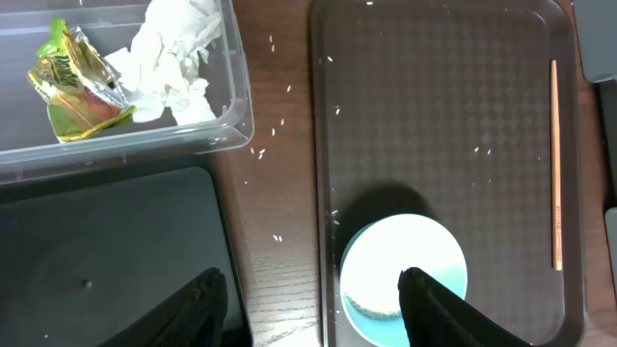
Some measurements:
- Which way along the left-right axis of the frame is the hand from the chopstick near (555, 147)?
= left
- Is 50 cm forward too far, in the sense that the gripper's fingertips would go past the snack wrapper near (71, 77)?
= yes
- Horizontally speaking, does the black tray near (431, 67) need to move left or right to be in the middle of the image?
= left
